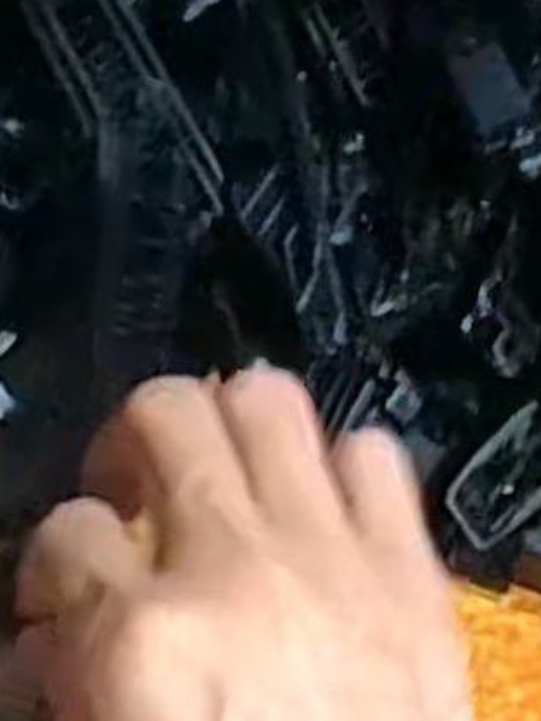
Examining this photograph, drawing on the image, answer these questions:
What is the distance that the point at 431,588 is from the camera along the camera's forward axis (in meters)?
0.236

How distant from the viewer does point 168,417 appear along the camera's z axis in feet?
0.773

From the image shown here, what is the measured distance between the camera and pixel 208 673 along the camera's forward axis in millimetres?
201

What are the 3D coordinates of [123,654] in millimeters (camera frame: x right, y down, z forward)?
(-22, 45, 201)

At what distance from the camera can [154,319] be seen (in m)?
0.276

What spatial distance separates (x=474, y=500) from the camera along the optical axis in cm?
28.5

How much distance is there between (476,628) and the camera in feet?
0.944

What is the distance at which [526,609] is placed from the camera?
29.0 cm

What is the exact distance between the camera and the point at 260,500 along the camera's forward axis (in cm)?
22.9

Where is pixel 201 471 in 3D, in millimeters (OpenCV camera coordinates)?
(-12, 19, 228)

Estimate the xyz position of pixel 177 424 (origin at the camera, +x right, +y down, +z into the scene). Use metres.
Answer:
(-0.016, 0.011, 0.234)

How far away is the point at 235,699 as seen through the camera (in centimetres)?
20.0
